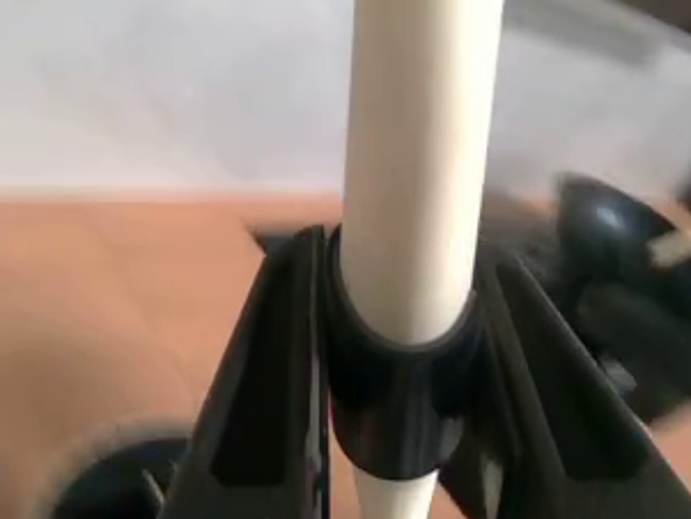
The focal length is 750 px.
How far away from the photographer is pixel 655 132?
164.0 cm

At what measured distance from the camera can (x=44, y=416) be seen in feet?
1.84

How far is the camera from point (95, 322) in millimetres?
665

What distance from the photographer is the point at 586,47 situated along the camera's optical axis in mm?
1289

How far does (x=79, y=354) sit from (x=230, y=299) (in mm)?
197

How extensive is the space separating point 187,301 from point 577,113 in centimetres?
94.3

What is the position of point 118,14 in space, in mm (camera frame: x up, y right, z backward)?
(240, -224, -742)

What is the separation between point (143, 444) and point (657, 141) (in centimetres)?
159.7

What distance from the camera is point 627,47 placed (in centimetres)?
133.9

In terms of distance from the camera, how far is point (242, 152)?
95.9 cm

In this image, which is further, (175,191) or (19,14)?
(175,191)

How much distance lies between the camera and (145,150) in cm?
87.8

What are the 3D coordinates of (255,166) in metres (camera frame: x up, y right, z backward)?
(0.121, -0.118, -0.988)

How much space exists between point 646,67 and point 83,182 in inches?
42.92

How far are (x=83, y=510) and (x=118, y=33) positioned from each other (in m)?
0.57

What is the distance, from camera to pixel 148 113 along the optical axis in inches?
33.15

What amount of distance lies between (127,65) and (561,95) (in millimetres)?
832

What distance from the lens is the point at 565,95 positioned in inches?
53.08

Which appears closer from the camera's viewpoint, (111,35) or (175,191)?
(111,35)

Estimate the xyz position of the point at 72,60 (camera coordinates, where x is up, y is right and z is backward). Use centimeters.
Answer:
(19.7, -27.2, -74.8)
